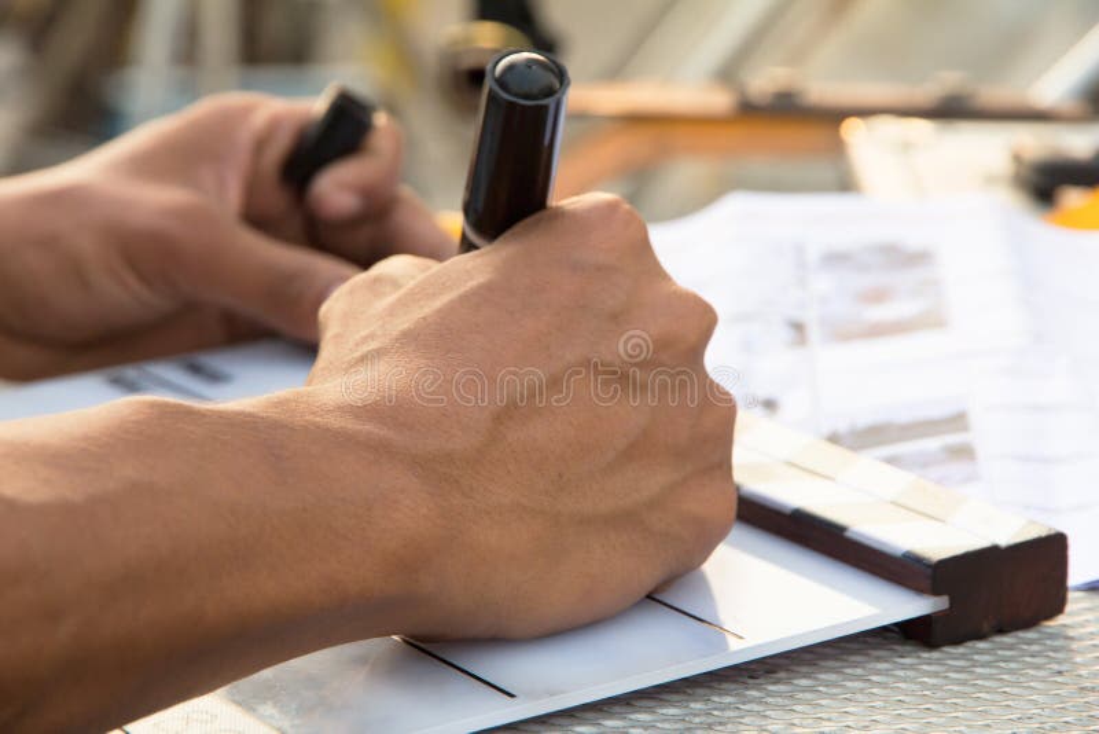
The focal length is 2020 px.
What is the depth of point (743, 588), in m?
0.492
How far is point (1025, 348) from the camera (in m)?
0.643
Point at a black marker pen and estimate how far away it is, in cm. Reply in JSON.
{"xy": [514, 145], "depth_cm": 47.0}
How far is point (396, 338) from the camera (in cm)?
47.3
